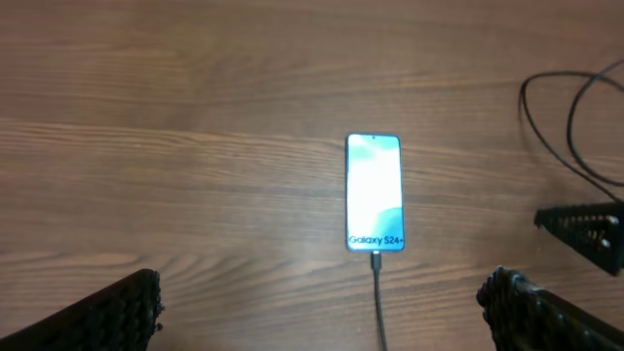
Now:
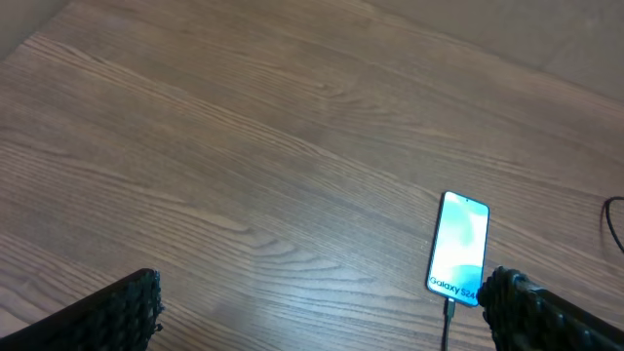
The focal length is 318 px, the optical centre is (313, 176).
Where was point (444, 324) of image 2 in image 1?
[373, 278]
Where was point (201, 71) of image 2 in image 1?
[16, 85]
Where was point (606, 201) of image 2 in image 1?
[523, 84]
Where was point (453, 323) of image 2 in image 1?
[383, 273]
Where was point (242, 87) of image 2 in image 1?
[77, 89]
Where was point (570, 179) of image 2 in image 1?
[483, 72]
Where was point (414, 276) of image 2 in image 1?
[334, 240]
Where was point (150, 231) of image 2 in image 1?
[27, 301]
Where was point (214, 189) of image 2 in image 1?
[87, 226]
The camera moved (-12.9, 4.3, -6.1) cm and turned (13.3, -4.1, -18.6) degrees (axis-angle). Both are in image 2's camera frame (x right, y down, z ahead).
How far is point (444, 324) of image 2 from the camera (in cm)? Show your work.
In image 1: (373, 278)
Lens distortion: small
With the camera's turn undone = (373, 278) rotated by (-13.3, 4.1, 18.6) degrees = (352, 389)
Parallax in x = 352 − 444 = -92 px
Pixels from centre = 352 − 313 = 39 px
Depth = (focal length × move right − pixels from centre × move ahead) ÷ parallax = (318 × (-12.9) − 39 × (-6.1)) ÷ (-92) = (-4102.2 − (-237.9)) ÷ (-92) = -3864.3 ÷ (-92) = 42.0 cm
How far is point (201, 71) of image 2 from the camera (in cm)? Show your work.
In image 1: (16, 85)
Lens distortion: small
With the camera's turn undone = (16, 85) rotated by (-13.3, 4.1, 18.6) degrees = (100, 88)
Parallax in x = 100 − 201 = -101 px
Pixels from centre = 100 − 313 = -213 px
Depth = (focal length × move right − pixels from centre × move ahead) ÷ parallax = (318 × (-12.9) − (-213) × (-6.1)) ÷ (-101) = (-4102.2 − 1299.3) ÷ (-101) = -5401.5 ÷ (-101) = 53.5 cm
